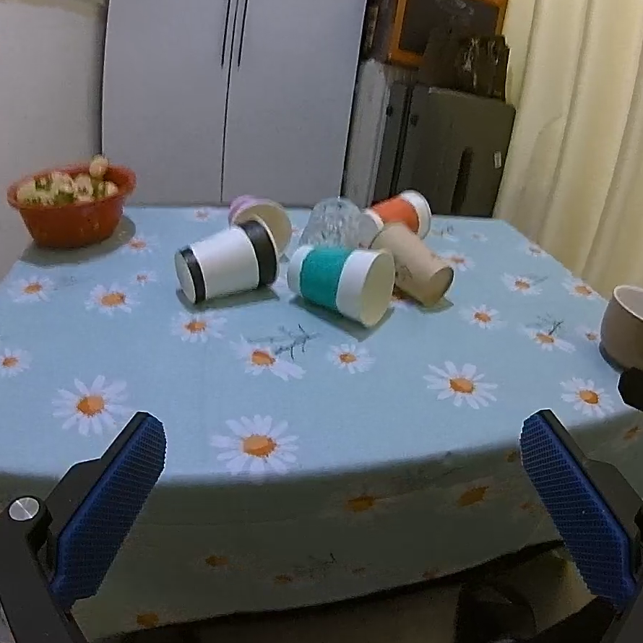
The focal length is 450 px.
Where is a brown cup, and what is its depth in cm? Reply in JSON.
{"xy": [422, 274], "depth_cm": 46.8}
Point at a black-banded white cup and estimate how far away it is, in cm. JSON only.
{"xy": [237, 257], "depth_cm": 42.5}
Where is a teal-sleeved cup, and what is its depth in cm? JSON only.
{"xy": [342, 280], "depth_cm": 41.2}
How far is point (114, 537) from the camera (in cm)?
7.7
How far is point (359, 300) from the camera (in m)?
0.40
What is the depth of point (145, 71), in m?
1.42
